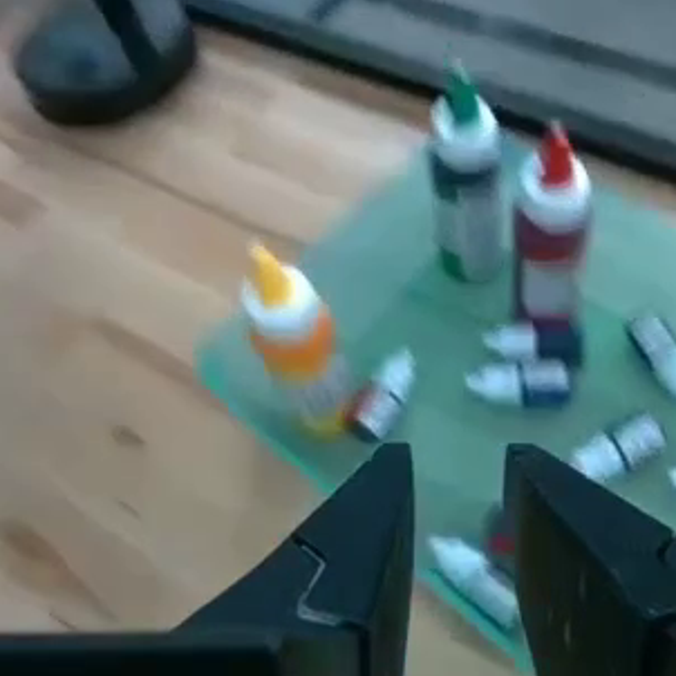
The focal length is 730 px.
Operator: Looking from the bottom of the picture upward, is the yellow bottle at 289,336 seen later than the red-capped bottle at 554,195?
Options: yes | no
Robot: no
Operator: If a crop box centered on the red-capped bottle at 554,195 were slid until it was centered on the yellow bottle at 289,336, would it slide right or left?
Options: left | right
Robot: left
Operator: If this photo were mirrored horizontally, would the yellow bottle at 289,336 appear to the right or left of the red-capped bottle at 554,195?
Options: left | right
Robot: right
